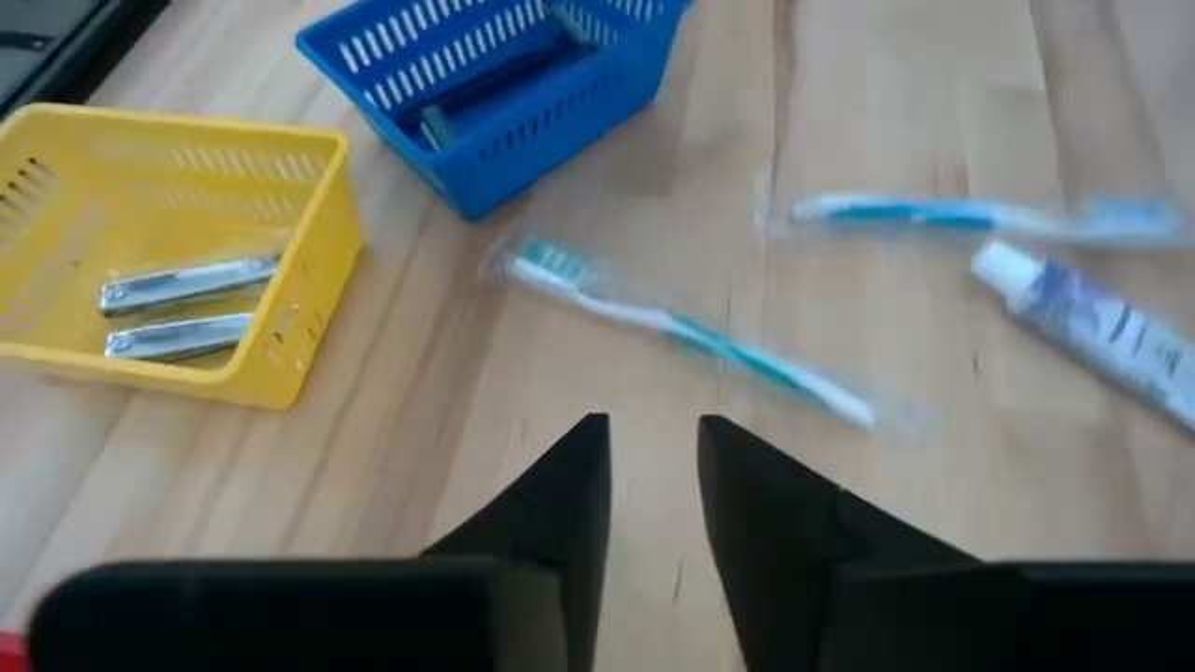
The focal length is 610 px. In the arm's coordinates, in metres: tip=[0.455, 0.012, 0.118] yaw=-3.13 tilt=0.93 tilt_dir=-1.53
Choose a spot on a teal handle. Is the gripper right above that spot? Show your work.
Teal handle: at (691, 333)
Going straight down, the gripper lands at: (645, 586)
Offset right in the image ≈ 0.022 m
Offset up in the image ≈ 0.095 m
Image right, in the arm's axes = (cos(yaw), sin(yaw)) = (cos(-3.13), sin(-3.13)) = (-1.000, -0.012)
Image up, in the arm's axes = (-sin(yaw), cos(yaw)) = (0.012, -1.000)
Move = offset right * image right + offset up * image up = 0.022 * (-1.000, -0.012) + 0.095 * (0.012, -1.000) = (-0.021, -0.095) m
Target = tip + move = (0.455, 0.012) + (-0.021, -0.095) = (0.434, -0.083) m
Length of the move = sqrt((-0.021)^2 + (-0.095)^2) = 0.097 m
Lined up (within 0.02 m)? 0.097 >= 0.02, so no
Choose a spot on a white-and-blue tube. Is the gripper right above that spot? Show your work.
White-and-blue tube: at (1093, 325)
Going straight down, the gripper lands at: (645, 586)
Offset right in the image ≈ 0.177 m
Offset up in the image ≈ 0.089 m
Image right, in the arm's axes = (cos(yaw), sin(yaw)) = (cos(-3.13), sin(-3.13)) = (-1.000, -0.012)
Image up, in the arm's axes = (-sin(yaw), cos(yaw)) = (0.012, -1.000)
Move = offset right * image right + offset up * image up = 0.177 * (-1.000, -0.012) + 0.089 * (0.012, -1.000) = (-0.176, -0.091) m
Target = tip + move = (0.455, 0.012) + (-0.176, -0.091) = (0.279, -0.079) m
Length of the move = sqrt((-0.176)^2 + (-0.091)^2) = 0.198 m
Lined up (within 0.02 m)? 0.198 >= 0.02, so no
